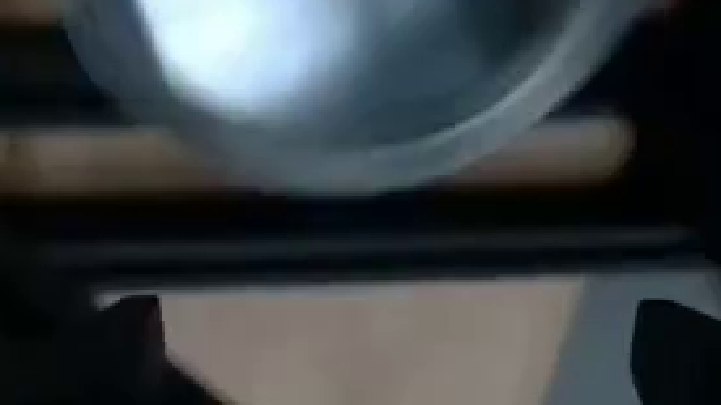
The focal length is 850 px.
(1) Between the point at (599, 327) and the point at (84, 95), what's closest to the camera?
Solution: The point at (84, 95).
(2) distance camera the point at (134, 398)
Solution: 9.2 cm.
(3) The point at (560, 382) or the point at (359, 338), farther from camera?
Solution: The point at (560, 382).
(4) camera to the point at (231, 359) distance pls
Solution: 28.1 cm.
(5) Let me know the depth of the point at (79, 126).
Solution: 20.0 cm.
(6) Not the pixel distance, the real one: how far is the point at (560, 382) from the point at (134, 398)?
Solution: 24.8 cm.
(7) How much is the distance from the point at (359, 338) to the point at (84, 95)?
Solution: 12.1 cm.
